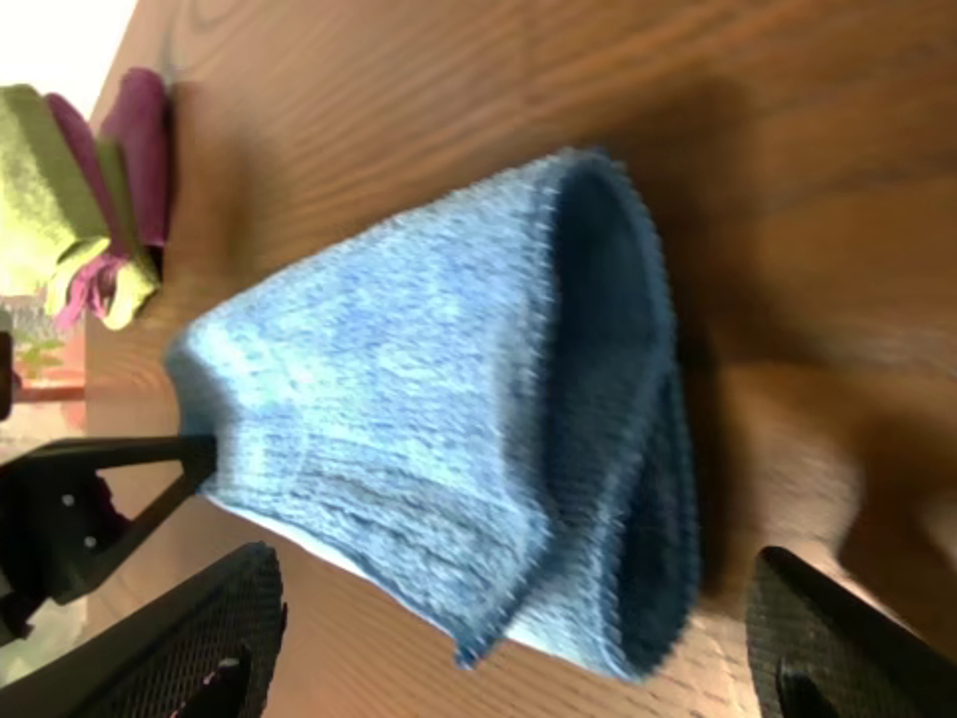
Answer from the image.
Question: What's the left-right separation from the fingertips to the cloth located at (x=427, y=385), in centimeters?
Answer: 1.8 to the left

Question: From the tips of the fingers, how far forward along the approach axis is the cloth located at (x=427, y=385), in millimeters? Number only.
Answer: 56

